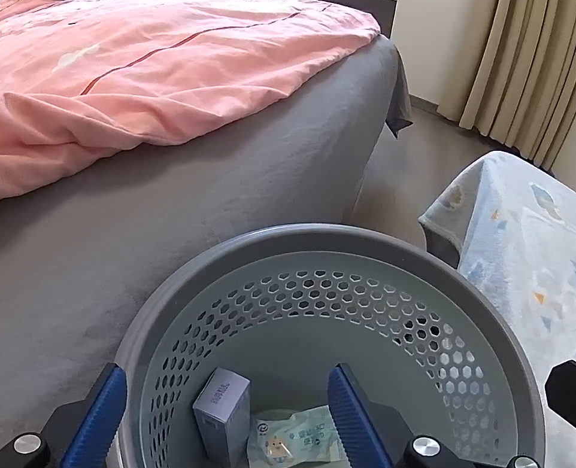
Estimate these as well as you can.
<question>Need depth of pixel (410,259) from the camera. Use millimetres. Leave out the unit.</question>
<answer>267</answer>
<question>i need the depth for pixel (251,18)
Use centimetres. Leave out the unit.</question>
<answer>57.4</answer>
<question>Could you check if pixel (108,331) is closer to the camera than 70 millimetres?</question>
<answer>No</answer>
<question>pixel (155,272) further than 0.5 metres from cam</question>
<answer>No</answer>
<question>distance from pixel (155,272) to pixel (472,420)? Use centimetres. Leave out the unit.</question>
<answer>25.4</answer>
